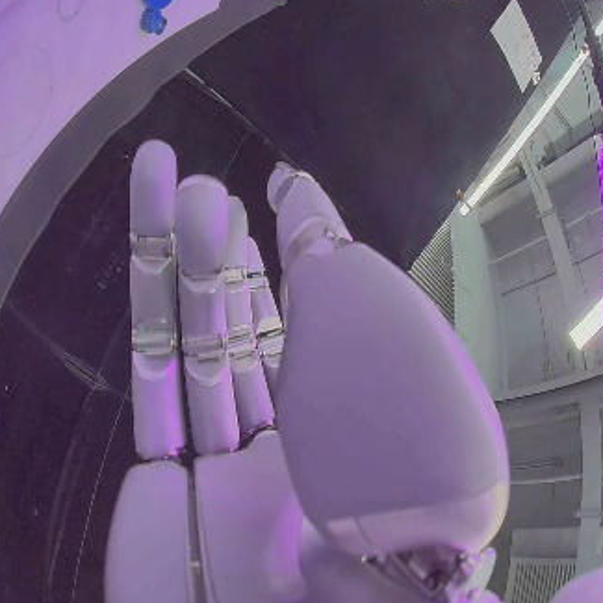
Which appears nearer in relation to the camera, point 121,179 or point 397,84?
point 121,179

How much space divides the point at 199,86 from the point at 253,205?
1.391 feet

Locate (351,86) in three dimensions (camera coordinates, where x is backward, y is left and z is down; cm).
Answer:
(-78.6, -17.8, -64.5)

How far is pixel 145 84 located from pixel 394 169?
95.4 centimetres

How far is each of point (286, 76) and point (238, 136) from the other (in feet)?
0.825

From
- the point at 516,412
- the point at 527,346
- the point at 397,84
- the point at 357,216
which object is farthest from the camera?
the point at 527,346

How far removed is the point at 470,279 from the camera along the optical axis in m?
1.904

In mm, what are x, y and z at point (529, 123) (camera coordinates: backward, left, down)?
(-1385, -1992, -1232)

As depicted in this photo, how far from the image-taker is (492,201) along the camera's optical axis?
246.9 cm

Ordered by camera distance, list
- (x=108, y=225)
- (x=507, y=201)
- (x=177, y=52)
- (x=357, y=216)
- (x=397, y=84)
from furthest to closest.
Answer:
(x=507, y=201), (x=357, y=216), (x=397, y=84), (x=108, y=225), (x=177, y=52)

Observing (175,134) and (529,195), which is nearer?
(175,134)

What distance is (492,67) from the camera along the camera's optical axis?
0.677m

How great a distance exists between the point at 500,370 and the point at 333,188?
2.185 meters

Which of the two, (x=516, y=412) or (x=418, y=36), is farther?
(x=516, y=412)

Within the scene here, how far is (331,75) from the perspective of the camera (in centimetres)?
76.6

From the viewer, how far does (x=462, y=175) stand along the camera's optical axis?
0.938 m

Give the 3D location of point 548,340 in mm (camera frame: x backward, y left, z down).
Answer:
(-1686, -2370, 364)

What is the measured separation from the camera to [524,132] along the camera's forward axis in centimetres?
144.0

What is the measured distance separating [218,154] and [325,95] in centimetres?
43.3

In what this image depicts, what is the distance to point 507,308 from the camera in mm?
2187

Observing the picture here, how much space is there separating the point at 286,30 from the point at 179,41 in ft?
2.241

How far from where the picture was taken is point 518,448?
1.487m

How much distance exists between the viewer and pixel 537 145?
6.335 ft
